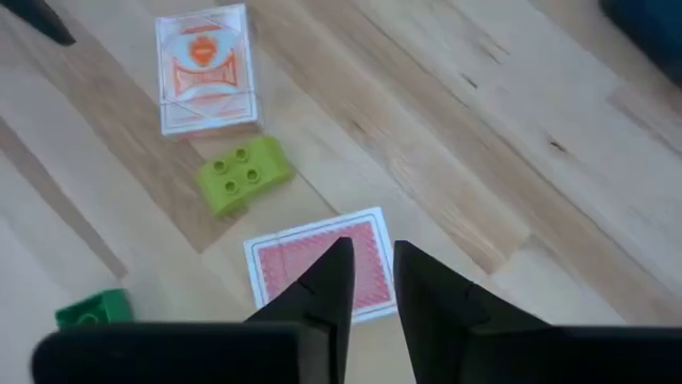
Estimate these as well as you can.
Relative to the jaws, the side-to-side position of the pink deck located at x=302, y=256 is 3.6 centimetres to the left.
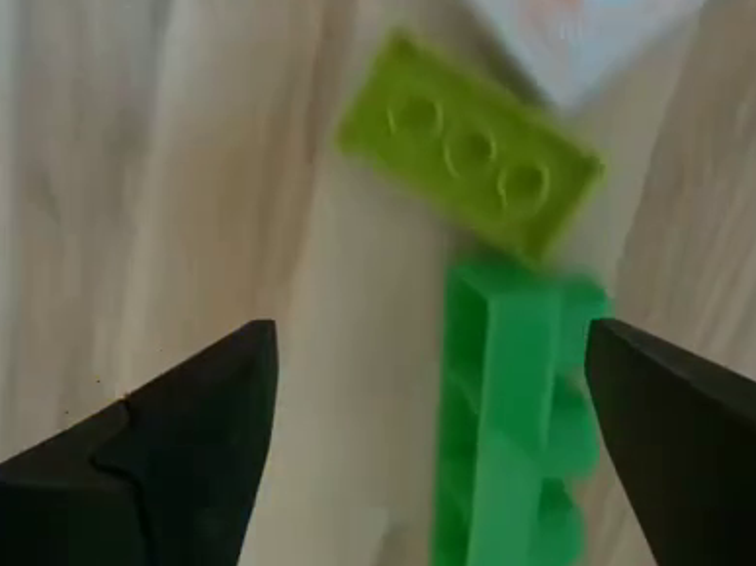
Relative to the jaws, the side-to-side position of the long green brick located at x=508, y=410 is 2.0 centimetres to the right.
